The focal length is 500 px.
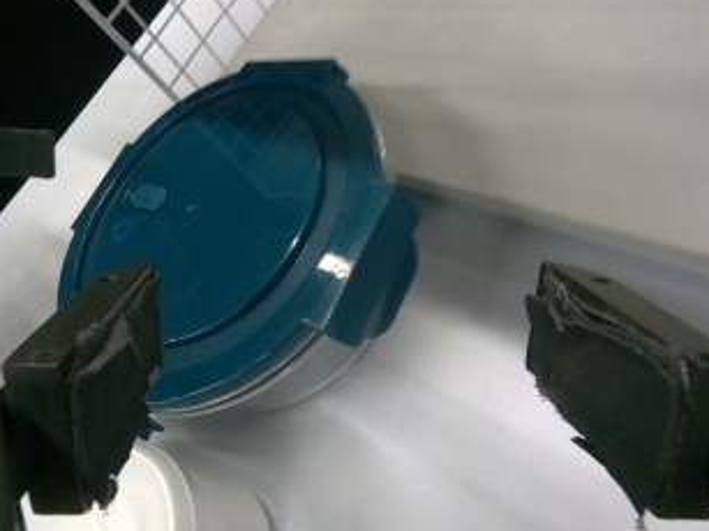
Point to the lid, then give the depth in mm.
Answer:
(218, 229), 176 mm

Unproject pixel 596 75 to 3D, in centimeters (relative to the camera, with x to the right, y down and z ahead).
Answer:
(9.4, -7.4, 20.5)

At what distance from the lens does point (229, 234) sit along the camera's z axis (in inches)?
6.81

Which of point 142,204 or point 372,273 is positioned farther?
point 142,204

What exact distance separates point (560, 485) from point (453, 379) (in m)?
0.047

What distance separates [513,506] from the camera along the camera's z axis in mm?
165

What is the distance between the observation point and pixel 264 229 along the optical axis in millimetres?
167

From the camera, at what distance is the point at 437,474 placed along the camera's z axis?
17.7 cm

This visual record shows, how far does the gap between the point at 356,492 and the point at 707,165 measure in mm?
162

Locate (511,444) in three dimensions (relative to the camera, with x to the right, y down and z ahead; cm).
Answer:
(5.1, 5.9, 17.3)

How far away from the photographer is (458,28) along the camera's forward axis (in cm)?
24.9

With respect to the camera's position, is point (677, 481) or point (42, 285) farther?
point (42, 285)

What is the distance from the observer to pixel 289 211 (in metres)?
0.165

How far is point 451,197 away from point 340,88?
0.218ft

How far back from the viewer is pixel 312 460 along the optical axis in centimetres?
19.7

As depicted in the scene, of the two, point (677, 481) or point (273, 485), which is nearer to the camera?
point (677, 481)

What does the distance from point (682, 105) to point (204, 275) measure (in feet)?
0.578

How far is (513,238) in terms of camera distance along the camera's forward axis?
8.09 inches
